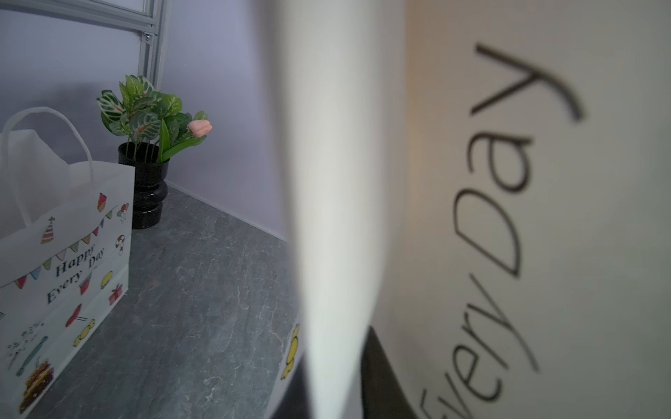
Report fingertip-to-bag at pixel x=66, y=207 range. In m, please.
Approx. 0.355 metres.
